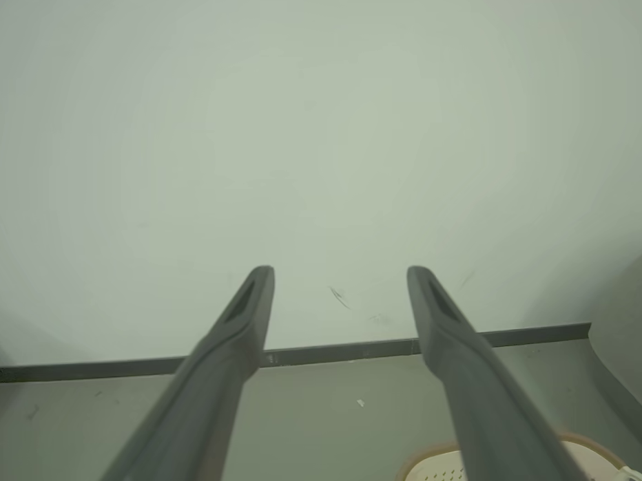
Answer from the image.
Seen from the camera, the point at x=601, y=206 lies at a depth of 56 centimetres.
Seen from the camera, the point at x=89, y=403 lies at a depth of 63 centimetres.
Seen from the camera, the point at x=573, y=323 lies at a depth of 70 centimetres.
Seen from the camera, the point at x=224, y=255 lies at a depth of 60 centimetres.
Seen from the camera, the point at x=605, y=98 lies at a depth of 47 centimetres.
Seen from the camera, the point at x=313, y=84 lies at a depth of 47 centimetres.
